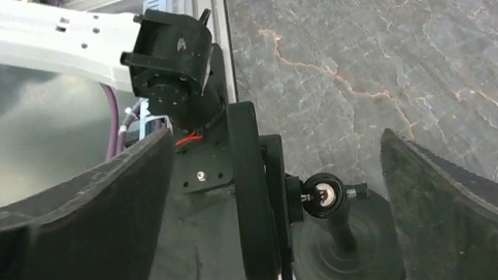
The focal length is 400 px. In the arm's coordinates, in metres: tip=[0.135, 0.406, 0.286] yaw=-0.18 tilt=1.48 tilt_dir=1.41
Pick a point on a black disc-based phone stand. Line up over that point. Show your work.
Black disc-based phone stand: pixel (352, 261)
Where the gripper would land: (343, 271)
Error right in the picture ≈ 0.009 m
Error up in the picture ≈ 0.008 m
Picture right, in the arm's axes = (cos(yaw), sin(yaw)) = (cos(-0.18), sin(-0.18)) = (0.984, -0.179)
Picture up, in the arm's axes = (-sin(yaw), cos(yaw)) = (0.179, 0.984)
Move = error right × picture right + error up × picture up = 0.009 × (0.984, -0.179) + 0.008 × (0.179, 0.984) = (0.010, 0.006) m
Goal = tip + move = (0.135, 0.406) + (0.010, 0.006) = (0.145, 0.412) m
Distance to move = √(0.010² + 0.006²) = 0.012 m
Lined up before the move (within 0.02 m)? 0.012 < 0.02, so yes
